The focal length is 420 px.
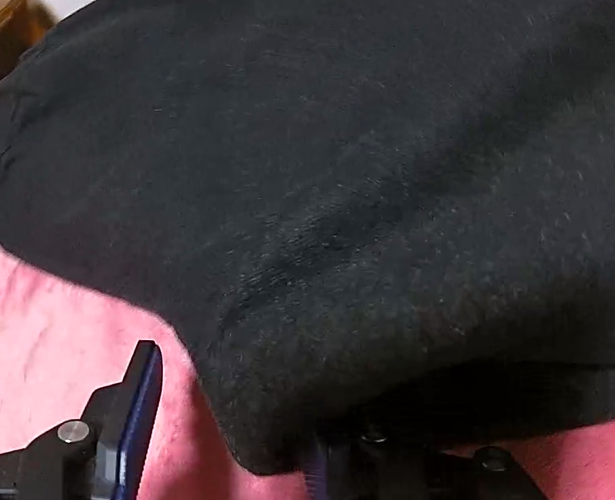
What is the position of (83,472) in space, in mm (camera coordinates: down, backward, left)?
(42, -60, 39)

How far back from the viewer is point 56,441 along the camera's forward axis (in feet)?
0.205

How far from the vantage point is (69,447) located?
0.202ft

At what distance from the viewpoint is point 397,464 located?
67mm

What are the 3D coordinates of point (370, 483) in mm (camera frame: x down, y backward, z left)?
(41, -65, -13)

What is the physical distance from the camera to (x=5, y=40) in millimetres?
1005

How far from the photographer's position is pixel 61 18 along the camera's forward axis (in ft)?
3.600

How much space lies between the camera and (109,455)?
2.50 inches

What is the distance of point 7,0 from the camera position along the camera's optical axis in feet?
3.104

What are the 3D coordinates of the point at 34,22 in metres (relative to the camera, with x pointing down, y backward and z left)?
(-0.775, -1.002, 0.872)

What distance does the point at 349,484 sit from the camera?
0.215 ft

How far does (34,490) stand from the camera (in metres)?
0.049
